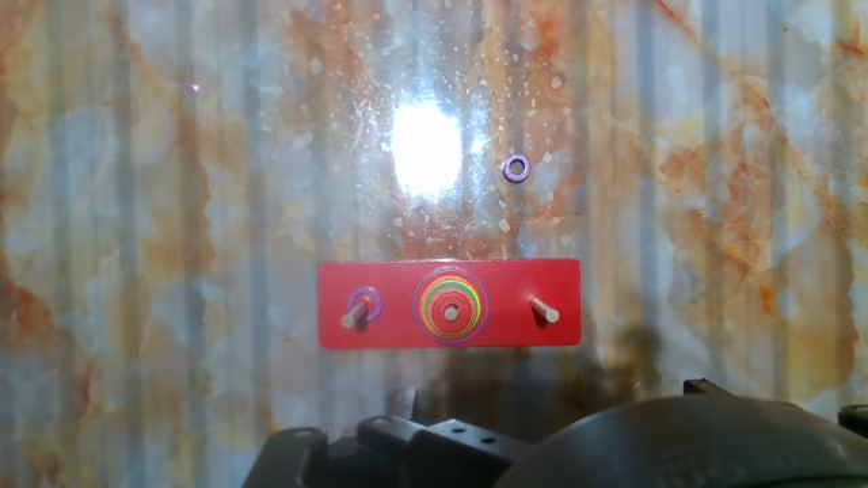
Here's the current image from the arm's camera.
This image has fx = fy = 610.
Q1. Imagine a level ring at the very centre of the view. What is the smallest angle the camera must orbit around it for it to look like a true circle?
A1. 2 degrees

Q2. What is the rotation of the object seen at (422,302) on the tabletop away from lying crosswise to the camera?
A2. 1 degree

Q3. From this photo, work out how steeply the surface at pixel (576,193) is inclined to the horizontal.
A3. 0 degrees

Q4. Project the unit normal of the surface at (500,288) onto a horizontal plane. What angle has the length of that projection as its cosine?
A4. 85 degrees

